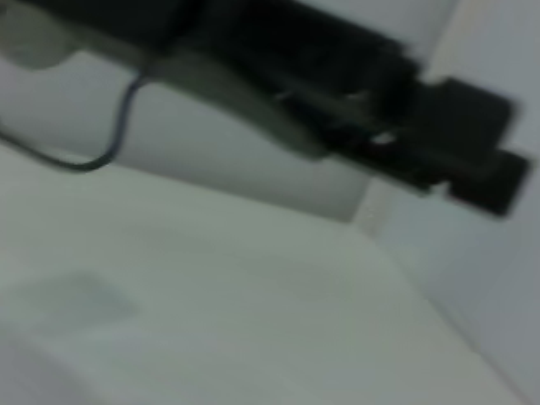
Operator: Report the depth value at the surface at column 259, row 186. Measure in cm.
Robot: It's about 73.7 centimeters away.
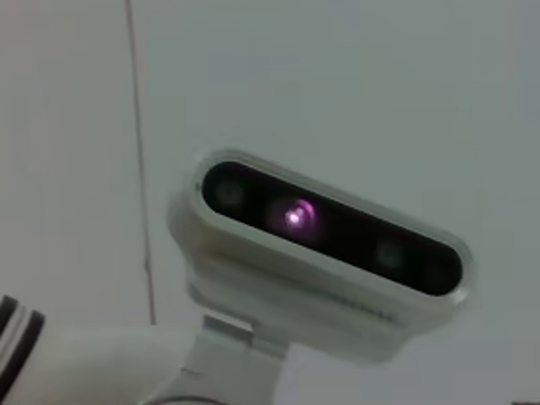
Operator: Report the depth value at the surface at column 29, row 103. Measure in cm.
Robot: It's about 72.0 centimeters away.
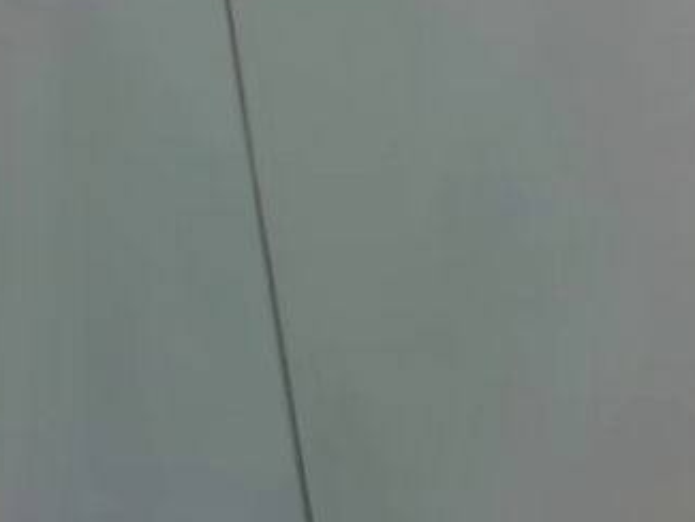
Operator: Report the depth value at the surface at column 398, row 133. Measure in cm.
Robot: It's about 52.3 centimeters away.
